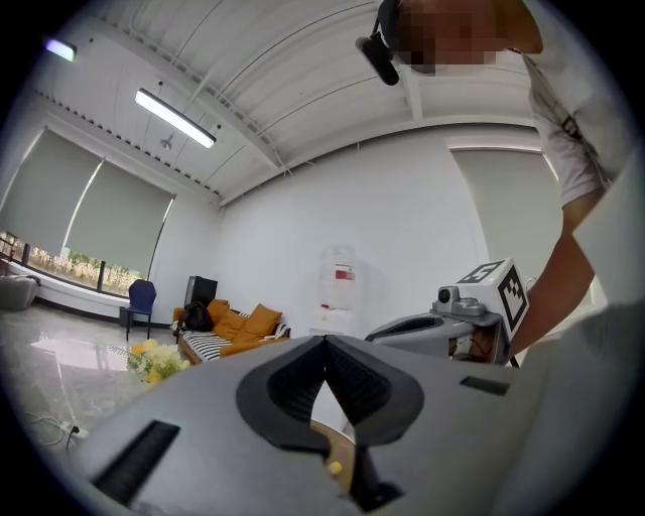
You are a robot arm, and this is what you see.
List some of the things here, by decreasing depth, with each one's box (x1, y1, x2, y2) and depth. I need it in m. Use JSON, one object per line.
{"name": "black speaker", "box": [184, 276, 218, 306], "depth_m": 2.180}
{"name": "orange cushion", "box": [207, 299, 230, 326], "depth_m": 1.897}
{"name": "orange cushion", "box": [214, 309, 247, 341], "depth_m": 1.551}
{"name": "black backpack", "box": [177, 301, 214, 332], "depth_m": 1.441}
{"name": "orange cushion", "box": [243, 304, 282, 341], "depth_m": 1.406}

